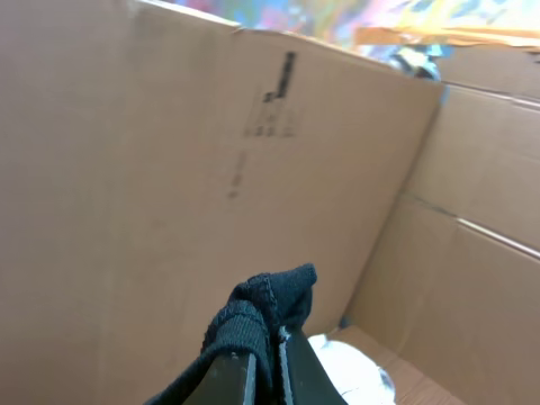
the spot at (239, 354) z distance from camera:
7.0 cm
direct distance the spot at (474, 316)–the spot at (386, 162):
46.7 cm
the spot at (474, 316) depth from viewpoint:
93.9 cm
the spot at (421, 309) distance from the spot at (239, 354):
109.8 cm
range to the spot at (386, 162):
89.3 cm
